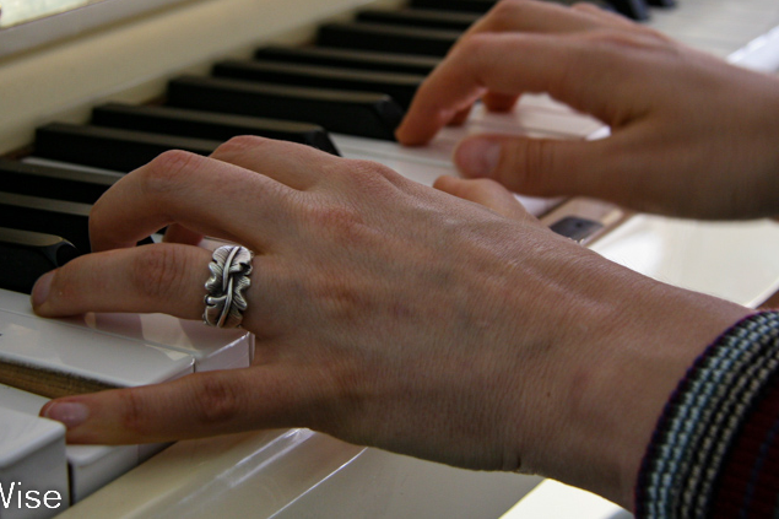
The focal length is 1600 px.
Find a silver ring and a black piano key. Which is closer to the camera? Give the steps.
Silver ring: pixel (228, 286), depth ≈ 37.2 cm
Black piano key: pixel (209, 125), depth ≈ 50.3 cm
Compare the depths: 37.2 < 50.3
Closer to the camera: silver ring
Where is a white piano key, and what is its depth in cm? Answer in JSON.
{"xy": [27, 403], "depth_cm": 36.6}
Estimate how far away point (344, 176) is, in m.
0.398
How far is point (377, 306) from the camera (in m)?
0.375
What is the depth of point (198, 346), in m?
0.381
